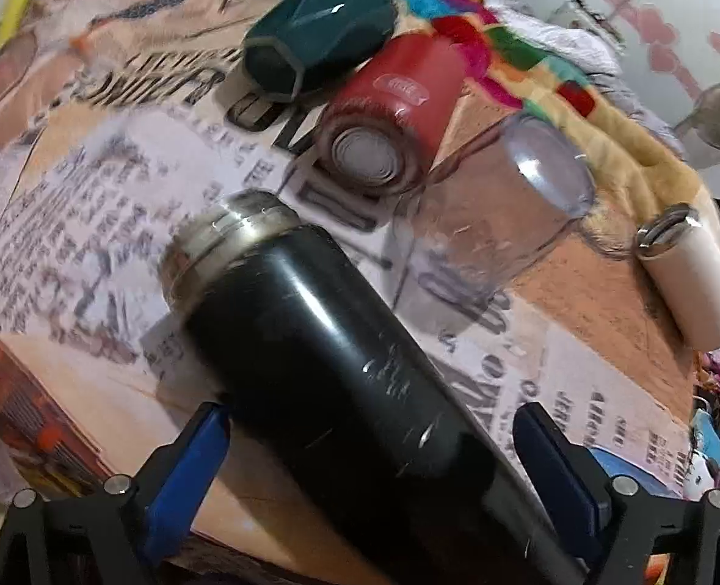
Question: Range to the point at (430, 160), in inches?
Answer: 6.4 in

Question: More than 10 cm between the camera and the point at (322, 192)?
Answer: yes

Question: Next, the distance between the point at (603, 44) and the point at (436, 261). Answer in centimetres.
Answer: 107.6 cm

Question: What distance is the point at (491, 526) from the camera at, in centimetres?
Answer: 9.3 cm

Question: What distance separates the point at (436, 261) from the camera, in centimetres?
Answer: 18.5 cm

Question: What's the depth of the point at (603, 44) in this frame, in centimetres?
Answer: 71.3 cm

